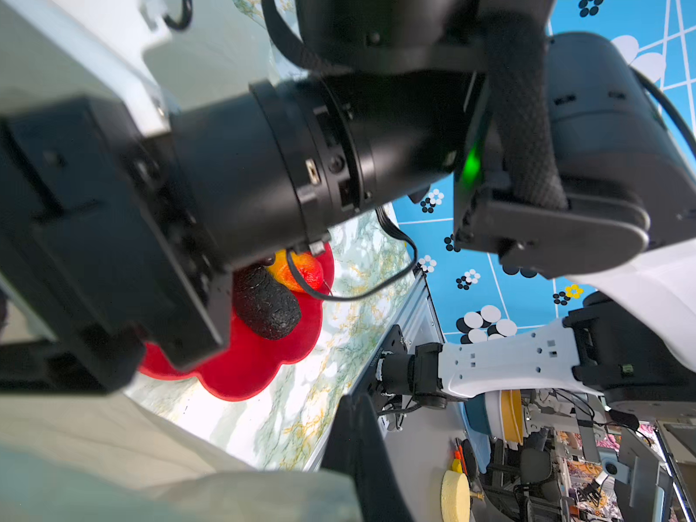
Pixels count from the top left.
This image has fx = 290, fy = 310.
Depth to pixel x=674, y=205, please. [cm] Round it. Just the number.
9
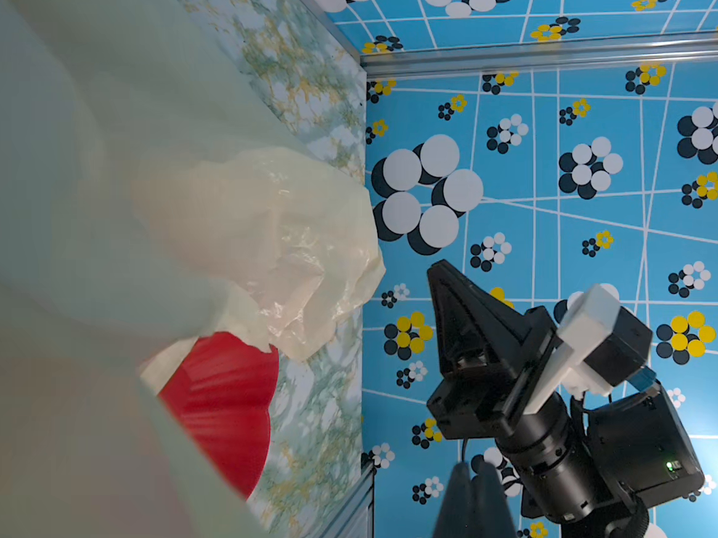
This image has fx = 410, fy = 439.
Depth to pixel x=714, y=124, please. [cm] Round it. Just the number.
57
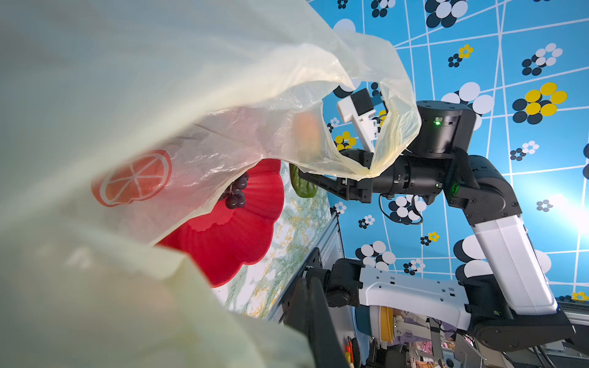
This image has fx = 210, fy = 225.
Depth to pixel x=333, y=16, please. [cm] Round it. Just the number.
66
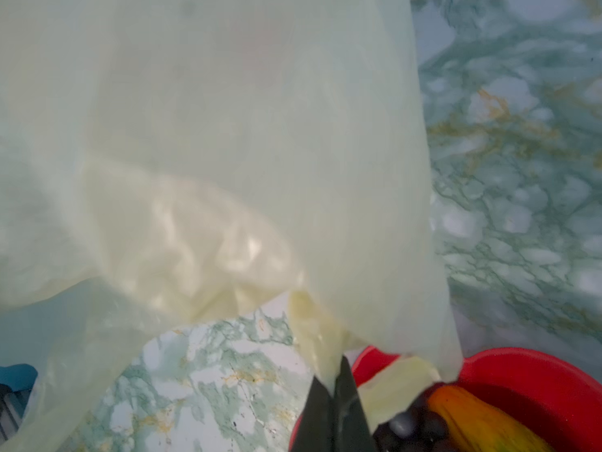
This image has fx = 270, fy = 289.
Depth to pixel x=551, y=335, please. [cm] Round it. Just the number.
18
